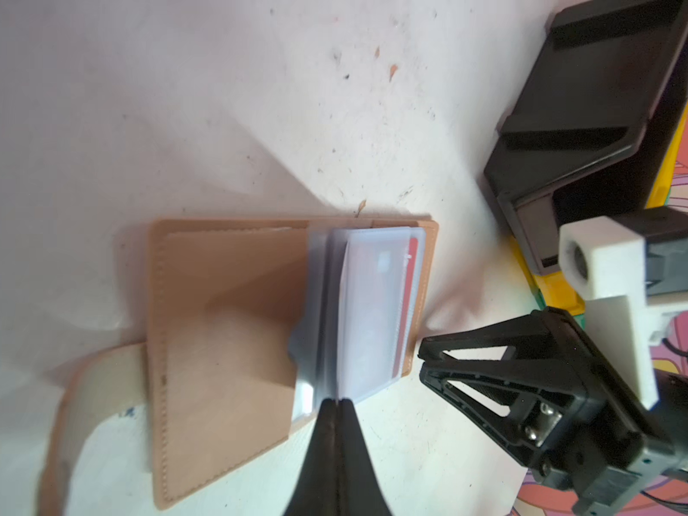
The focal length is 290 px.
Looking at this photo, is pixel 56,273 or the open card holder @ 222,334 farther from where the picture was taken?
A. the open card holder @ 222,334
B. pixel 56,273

A.

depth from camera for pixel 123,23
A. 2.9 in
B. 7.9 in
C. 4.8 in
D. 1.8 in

A.

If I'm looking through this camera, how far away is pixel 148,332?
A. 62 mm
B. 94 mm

B.

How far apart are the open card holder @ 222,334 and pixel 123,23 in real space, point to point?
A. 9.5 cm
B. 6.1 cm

A.

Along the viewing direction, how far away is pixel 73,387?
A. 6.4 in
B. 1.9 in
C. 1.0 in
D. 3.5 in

D.

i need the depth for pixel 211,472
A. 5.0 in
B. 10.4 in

A.

